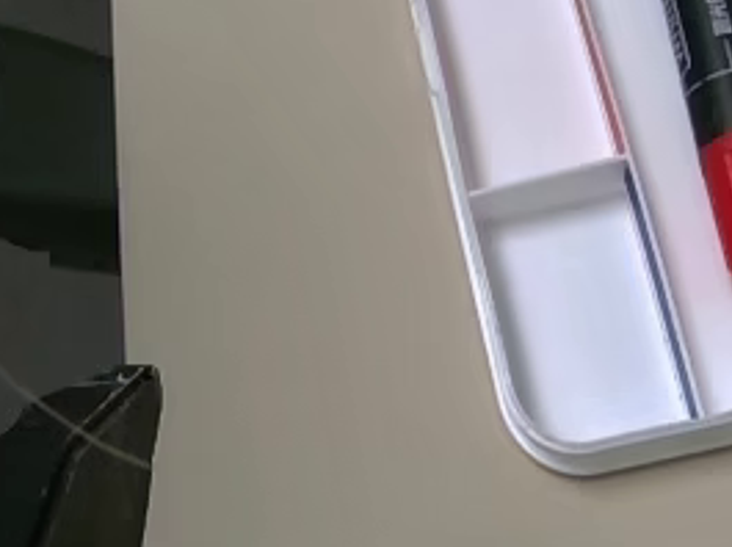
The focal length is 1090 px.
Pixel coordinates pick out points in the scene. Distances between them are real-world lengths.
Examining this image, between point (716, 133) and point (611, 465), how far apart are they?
7.4cm

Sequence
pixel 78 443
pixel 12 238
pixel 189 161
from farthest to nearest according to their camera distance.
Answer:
pixel 12 238 → pixel 189 161 → pixel 78 443

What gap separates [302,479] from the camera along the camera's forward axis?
238 millimetres

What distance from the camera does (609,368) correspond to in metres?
0.232

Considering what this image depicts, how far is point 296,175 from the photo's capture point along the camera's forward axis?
26.5 cm

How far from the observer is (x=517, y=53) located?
263 mm

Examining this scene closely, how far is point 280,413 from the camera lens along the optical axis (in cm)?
24.4

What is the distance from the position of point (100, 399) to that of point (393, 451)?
0.441ft

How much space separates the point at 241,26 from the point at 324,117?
0.118 ft

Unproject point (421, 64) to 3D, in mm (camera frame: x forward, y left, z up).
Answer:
(270, -14, 51)

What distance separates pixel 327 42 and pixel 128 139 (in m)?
0.055

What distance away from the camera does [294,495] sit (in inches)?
9.33

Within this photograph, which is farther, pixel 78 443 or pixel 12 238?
pixel 12 238

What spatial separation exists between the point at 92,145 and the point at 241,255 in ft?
0.812

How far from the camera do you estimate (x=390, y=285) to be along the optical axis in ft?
0.822

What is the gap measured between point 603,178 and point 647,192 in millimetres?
11

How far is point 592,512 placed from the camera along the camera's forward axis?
8.81 inches

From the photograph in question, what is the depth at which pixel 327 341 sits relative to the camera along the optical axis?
0.816 feet

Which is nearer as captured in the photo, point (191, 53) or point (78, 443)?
point (78, 443)

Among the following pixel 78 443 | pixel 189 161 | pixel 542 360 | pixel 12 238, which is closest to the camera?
pixel 78 443

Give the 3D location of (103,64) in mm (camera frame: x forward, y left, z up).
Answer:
(506, 120, 95)

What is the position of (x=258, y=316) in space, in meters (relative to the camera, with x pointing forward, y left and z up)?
(0.254, 0.025, -0.010)
